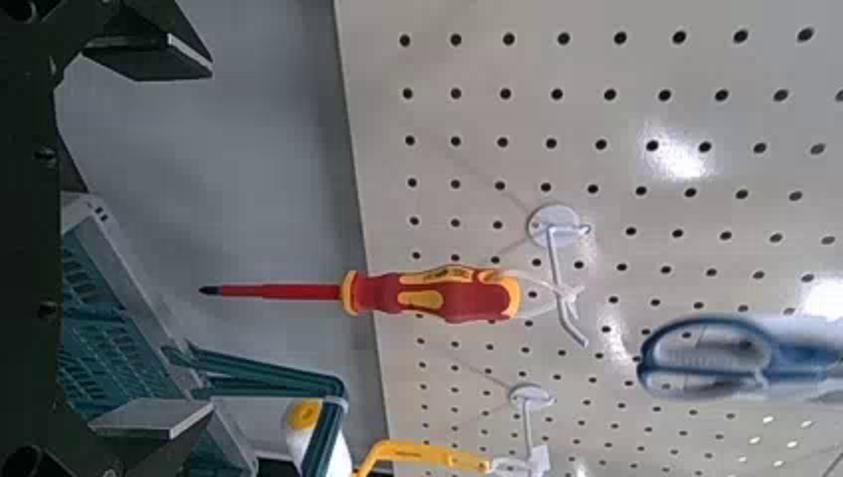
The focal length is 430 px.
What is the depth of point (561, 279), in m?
0.310
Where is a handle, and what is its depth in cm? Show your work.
Pixel: (464, 293)
Edge pixels: (342, 294), (519, 294)
Span in the image = 519 − 342 = 177 px
Real span ≈ 9.7 cm
Depth = focal length × real span / span in the image = 430 × 9.7 / 177 = 23.6 cm
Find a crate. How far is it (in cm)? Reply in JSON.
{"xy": [116, 370], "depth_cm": 31.4}
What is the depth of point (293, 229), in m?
0.360
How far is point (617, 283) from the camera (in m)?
0.304
